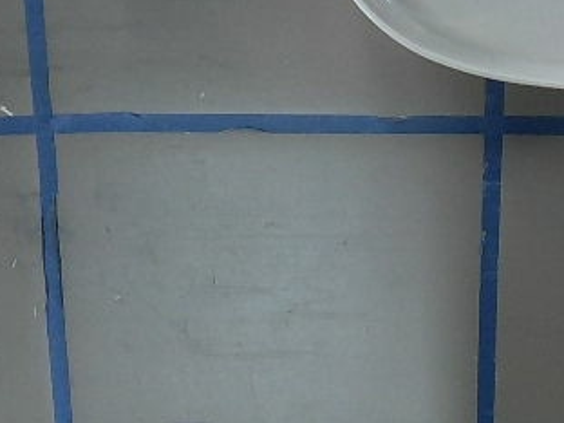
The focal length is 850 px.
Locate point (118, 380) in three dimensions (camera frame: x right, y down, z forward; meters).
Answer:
(-0.091, 0.096, 0.495)

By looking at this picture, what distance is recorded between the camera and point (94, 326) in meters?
0.491

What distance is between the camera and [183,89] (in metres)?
0.459

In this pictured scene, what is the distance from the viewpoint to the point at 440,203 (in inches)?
17.57

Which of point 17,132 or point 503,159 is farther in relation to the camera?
point 17,132

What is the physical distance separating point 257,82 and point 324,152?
0.051m

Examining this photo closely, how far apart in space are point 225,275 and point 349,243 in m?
0.071

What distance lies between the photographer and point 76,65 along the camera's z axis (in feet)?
1.531

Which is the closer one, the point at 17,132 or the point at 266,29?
the point at 266,29

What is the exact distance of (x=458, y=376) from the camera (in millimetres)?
461

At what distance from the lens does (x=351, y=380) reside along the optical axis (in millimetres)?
472

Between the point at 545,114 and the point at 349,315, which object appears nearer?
the point at 545,114

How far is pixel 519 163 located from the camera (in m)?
0.435

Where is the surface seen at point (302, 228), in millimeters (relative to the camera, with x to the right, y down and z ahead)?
(11, 9, 461)

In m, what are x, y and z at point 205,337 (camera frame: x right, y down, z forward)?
(-0.042, 0.070, 0.482)

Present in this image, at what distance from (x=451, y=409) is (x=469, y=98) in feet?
0.568

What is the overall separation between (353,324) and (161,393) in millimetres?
117

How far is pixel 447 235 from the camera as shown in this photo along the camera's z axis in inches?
17.66

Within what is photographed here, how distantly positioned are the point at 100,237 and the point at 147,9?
0.411 ft

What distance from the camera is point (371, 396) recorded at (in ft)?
1.547

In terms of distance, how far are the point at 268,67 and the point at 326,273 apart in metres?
0.114
